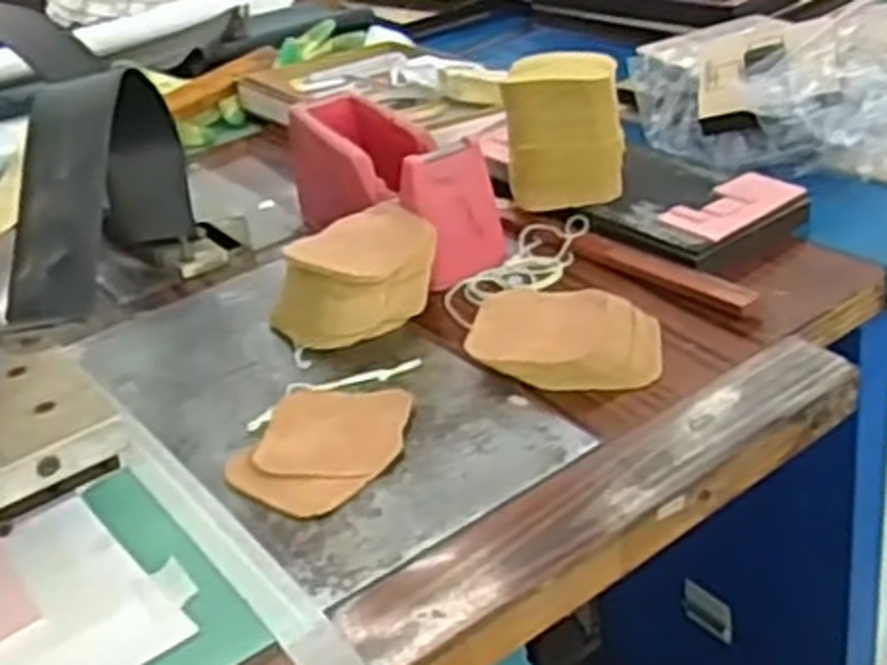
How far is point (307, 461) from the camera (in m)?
0.615
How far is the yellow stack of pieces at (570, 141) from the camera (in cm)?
83.3
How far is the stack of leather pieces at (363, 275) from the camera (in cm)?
73.6
